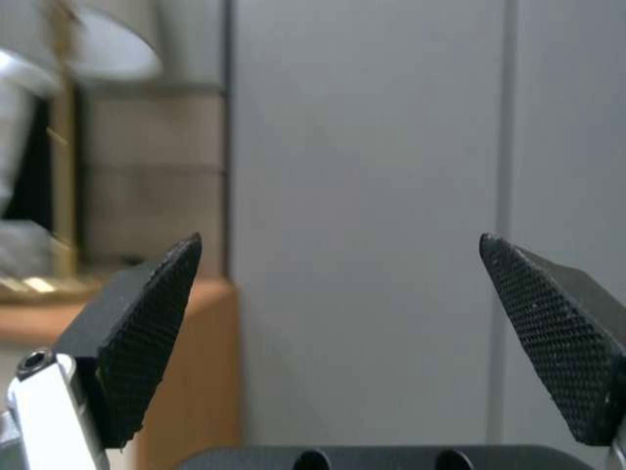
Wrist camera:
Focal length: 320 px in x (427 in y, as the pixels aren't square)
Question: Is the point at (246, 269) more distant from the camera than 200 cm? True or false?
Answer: false

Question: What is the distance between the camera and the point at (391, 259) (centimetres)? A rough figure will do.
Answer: 62 cm

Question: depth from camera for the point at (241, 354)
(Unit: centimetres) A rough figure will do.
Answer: 68 cm

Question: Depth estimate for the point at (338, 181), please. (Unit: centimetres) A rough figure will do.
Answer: 62 cm

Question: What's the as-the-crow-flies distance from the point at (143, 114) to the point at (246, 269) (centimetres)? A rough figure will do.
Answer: 33 cm

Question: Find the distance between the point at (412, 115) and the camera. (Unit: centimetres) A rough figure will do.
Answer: 59 cm

